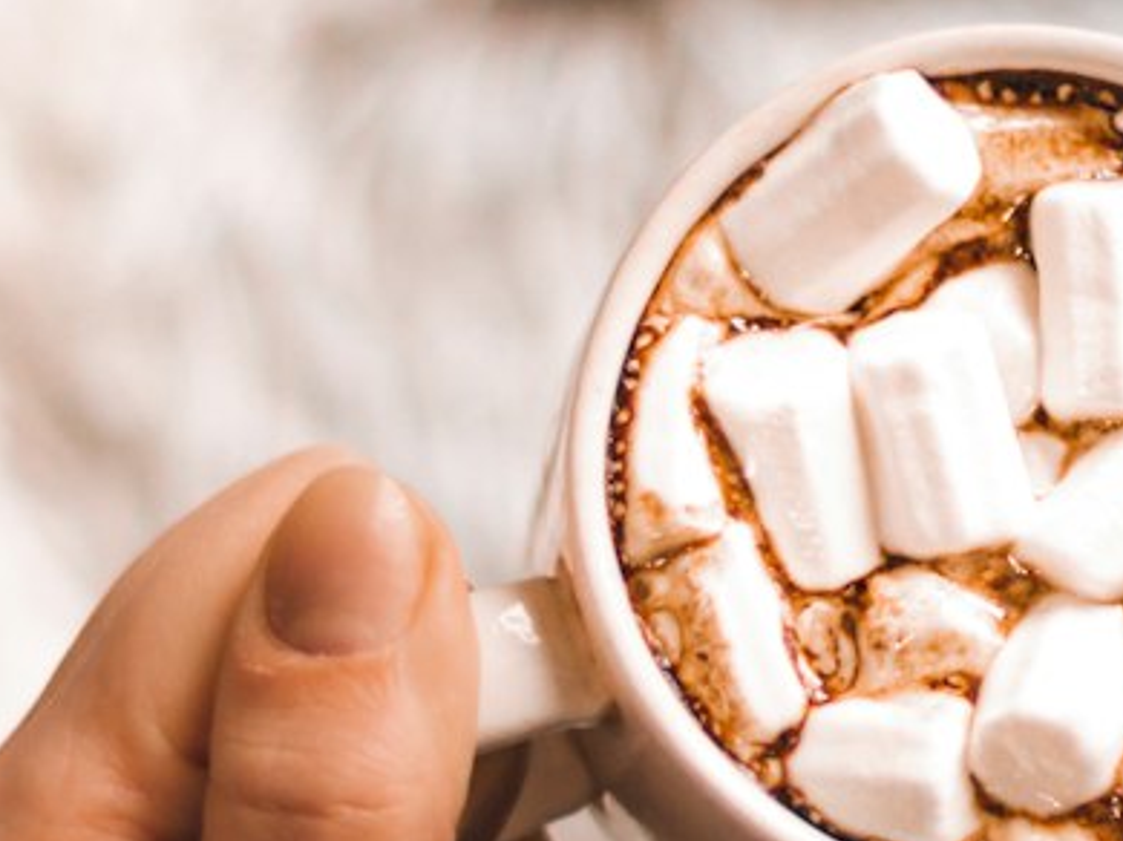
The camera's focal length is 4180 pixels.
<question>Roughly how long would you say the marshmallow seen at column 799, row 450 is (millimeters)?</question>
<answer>24</answer>
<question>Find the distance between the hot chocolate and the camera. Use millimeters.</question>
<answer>377</answer>
